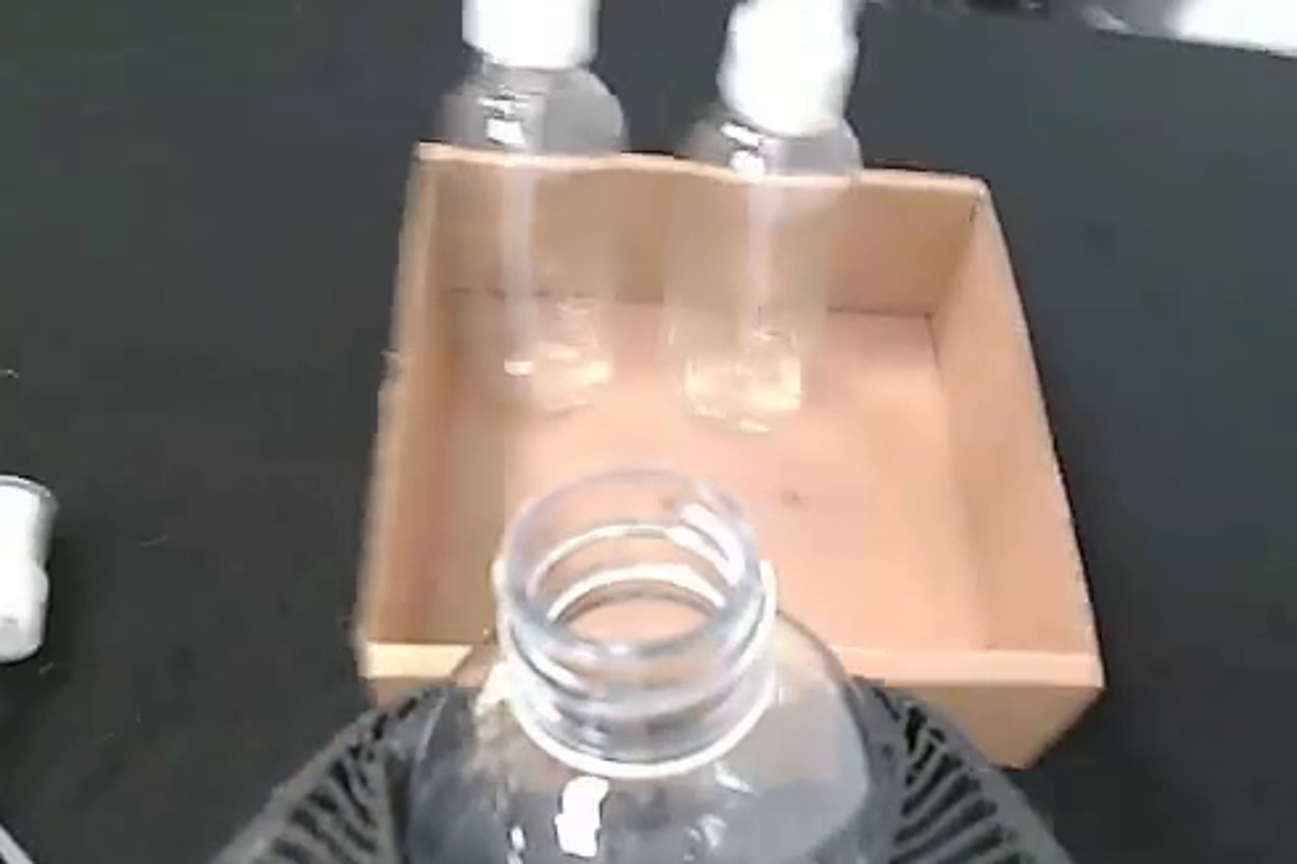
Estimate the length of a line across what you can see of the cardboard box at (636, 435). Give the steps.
Physical size: about 15.3 cm
Endpoints: (381, 409), (1056, 478)
Size in pixels = sqrt((1056 - 381)^2 + (478 - 409)^2) = 679 px
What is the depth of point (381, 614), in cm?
24.4
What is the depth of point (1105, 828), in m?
0.281
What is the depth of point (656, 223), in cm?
33.2
